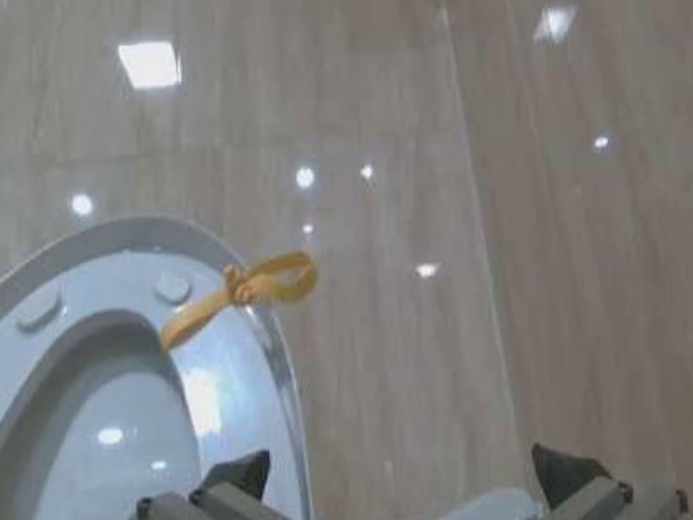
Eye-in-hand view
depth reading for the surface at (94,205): 80.5 centimeters
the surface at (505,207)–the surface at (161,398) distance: 43.5 centimeters
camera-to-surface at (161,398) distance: 54.6 centimeters
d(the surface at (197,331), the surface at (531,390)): 38.1 centimeters
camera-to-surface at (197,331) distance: 53.5 centimeters
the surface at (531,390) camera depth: 63.2 centimeters
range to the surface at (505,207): 68.4 centimeters
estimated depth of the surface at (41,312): 56.6 centimeters
